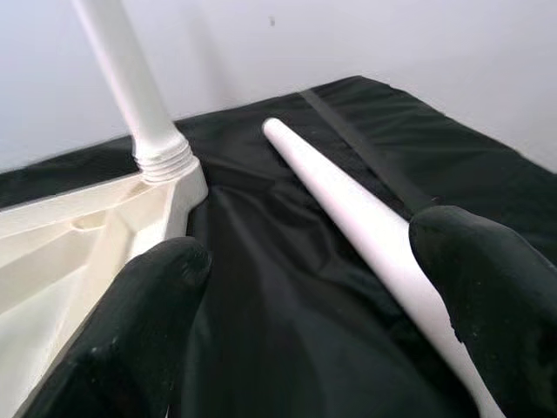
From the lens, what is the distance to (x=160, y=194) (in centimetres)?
29.1

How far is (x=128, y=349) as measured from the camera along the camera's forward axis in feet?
0.196

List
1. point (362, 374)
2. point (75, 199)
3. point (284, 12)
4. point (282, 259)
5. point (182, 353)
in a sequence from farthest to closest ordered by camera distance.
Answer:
1. point (284, 12)
2. point (75, 199)
3. point (282, 259)
4. point (362, 374)
5. point (182, 353)

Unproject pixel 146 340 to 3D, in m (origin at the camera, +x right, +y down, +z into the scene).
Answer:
(-0.025, 0.025, 0.065)

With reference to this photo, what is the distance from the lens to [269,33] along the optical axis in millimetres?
463

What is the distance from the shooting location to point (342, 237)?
22.6cm

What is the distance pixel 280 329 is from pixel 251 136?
0.301 m

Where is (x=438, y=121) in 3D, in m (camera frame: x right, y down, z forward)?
(0.168, -0.087, 0.372)

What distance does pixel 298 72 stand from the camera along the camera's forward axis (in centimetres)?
48.5

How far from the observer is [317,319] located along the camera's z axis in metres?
0.169

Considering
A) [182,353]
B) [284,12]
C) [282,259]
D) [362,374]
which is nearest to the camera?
[182,353]

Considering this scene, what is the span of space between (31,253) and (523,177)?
0.360 metres

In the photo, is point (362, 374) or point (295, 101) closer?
point (362, 374)

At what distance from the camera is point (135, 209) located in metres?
0.287

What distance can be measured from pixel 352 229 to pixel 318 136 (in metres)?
0.205

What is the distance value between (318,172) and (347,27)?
1.003ft

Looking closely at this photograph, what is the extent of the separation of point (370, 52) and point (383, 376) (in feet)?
1.469

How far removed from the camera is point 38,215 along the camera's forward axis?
0.303 metres

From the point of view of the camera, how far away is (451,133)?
34.1cm

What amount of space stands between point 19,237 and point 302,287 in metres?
0.233

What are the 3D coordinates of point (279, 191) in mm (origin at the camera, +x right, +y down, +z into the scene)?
(0, -11, 291)

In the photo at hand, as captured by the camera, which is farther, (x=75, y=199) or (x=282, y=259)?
(x=75, y=199)
